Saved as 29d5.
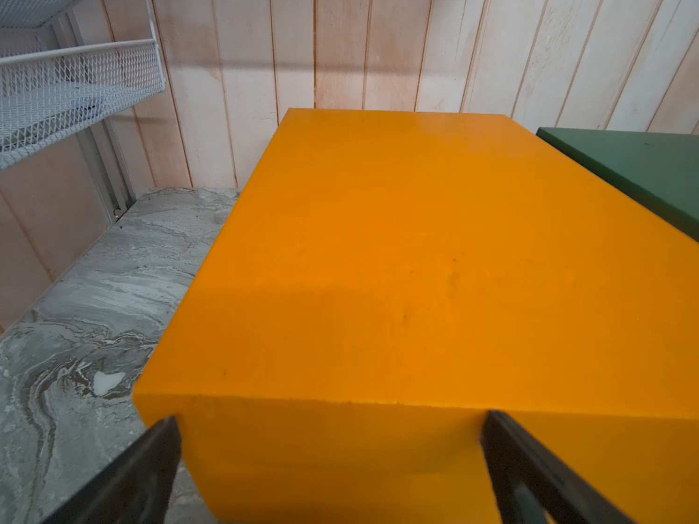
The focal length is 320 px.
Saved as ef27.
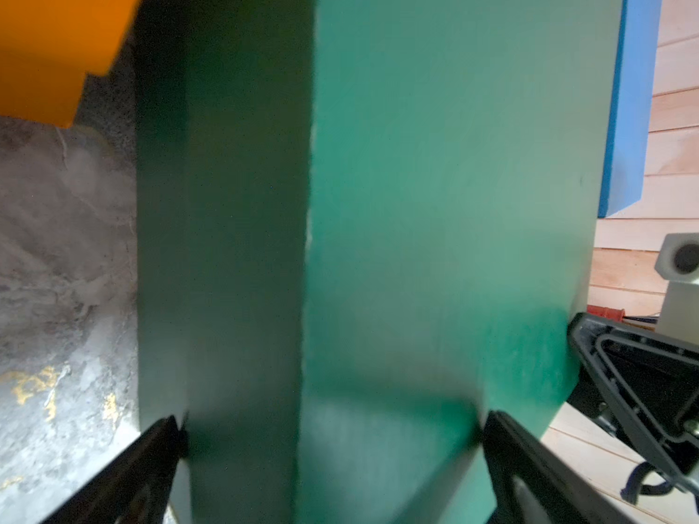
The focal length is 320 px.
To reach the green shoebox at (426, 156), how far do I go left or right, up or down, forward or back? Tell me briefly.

Shift 1.7 cm right, 7.6 cm up and 0.4 cm back.

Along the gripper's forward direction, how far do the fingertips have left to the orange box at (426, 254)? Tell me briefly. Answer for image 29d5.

6.4 cm more.

